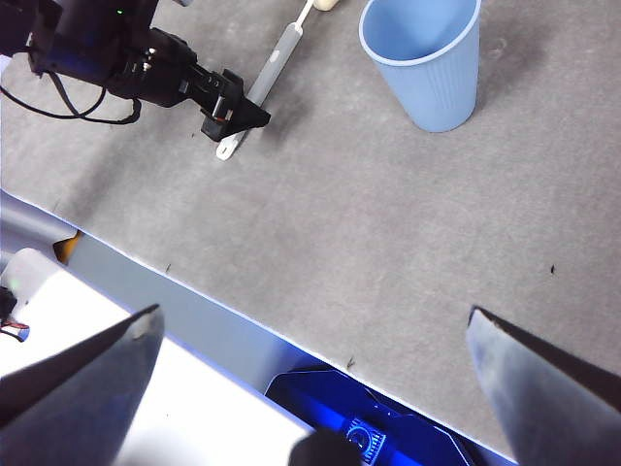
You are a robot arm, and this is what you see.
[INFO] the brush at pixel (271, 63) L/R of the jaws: Left.
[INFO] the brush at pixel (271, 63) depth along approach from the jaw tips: 39.5 cm.
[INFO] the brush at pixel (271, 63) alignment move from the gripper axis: Left by 5.0 cm / up by 7.0 cm.
